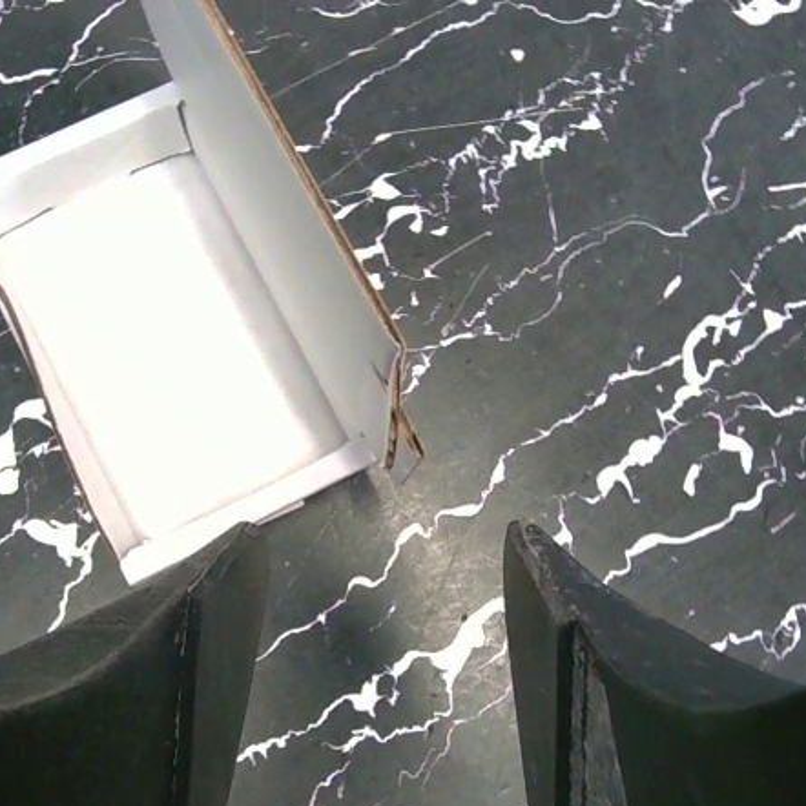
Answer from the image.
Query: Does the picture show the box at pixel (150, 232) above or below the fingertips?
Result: above
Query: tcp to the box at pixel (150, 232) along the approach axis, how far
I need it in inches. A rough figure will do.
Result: 6 inches
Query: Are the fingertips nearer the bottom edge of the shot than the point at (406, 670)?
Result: no
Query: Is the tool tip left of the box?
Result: no
